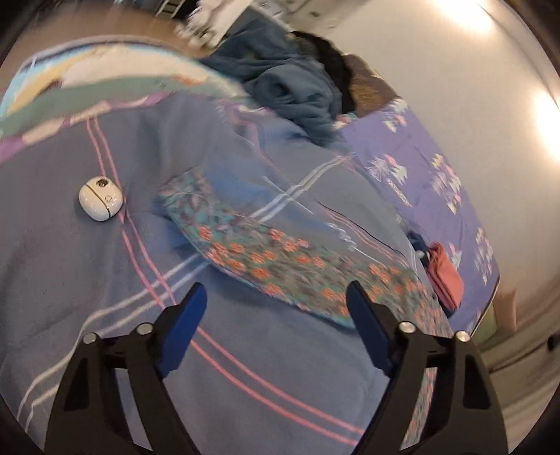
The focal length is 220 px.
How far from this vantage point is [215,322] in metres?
0.170

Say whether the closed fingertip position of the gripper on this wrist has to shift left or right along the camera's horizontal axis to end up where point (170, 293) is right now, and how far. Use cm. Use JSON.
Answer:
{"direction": "left", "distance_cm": 9.0}

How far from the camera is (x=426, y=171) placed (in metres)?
0.959

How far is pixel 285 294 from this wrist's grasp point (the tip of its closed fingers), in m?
0.100

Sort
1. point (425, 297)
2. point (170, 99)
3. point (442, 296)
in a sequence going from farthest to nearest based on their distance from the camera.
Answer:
point (442, 296), point (425, 297), point (170, 99)

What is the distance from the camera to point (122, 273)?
0.141 meters

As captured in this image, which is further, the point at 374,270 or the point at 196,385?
the point at 374,270

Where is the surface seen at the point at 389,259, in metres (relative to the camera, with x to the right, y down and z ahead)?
(0.218, 0.061, 0.375)

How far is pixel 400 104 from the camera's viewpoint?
99.0cm

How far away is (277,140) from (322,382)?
49.4cm

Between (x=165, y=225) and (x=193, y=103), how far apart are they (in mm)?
237

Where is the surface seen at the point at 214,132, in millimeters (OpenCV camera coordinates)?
(-103, -156, 319)

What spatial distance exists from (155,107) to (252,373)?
36.0 cm

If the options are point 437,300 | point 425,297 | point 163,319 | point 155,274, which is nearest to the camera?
point 163,319

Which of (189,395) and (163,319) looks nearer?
(163,319)

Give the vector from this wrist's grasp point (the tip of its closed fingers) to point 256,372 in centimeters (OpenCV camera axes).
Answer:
(-1.7, 8.8, 2.2)

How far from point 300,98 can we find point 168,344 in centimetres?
67.7

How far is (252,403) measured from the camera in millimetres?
130

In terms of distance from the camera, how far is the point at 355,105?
0.935 metres

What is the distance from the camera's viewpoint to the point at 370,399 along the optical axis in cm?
16.0

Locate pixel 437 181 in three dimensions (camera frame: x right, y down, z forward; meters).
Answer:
(0.916, -0.262, 0.958)

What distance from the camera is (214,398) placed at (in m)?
0.121

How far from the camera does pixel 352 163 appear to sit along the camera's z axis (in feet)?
2.290

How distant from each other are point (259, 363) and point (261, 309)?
0.056 metres

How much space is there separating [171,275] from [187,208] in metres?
0.071

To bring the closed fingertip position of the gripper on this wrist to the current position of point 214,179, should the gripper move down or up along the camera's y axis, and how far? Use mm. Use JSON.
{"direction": "up", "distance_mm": 100}

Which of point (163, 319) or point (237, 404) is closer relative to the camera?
point (163, 319)
